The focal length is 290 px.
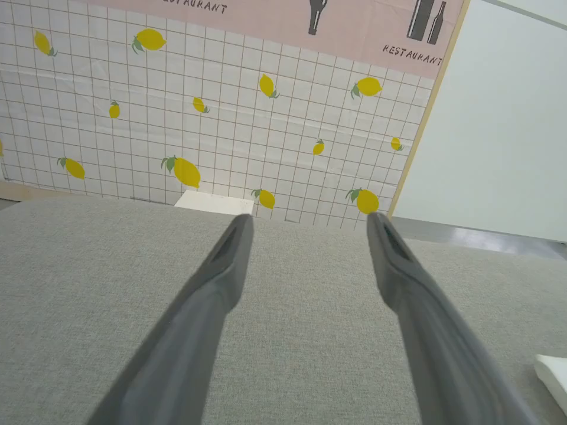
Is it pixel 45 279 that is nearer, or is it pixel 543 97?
pixel 45 279

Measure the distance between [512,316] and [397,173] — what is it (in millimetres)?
620

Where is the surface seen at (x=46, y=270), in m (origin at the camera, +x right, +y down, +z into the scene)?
(-0.225, 0.055, 0.280)

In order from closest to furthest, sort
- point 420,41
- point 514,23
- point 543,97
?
point 420,41 < point 514,23 < point 543,97

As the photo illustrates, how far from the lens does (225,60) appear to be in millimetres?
743

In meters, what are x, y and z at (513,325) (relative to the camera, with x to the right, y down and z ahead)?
(0.256, 0.127, 0.308)

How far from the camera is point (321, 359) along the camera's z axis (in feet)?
0.777

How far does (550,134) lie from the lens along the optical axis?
0.992 m

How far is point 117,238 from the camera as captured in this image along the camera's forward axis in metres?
0.339

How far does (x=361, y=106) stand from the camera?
2.605 feet

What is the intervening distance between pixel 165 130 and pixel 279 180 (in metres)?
0.358

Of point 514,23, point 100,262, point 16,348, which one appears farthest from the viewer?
point 514,23

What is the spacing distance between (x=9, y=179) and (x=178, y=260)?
0.952m

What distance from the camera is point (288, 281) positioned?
31.4 cm

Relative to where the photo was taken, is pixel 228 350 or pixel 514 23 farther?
pixel 514 23

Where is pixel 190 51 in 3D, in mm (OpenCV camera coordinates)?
(-239, -413, 733)

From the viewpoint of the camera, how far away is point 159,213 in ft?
1.334

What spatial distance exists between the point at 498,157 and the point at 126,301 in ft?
4.101

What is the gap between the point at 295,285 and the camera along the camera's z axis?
0.309m

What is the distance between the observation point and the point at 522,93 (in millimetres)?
928

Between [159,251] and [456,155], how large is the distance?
1.076 meters

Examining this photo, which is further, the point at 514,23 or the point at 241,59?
the point at 514,23

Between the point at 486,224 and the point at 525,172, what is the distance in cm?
24.6
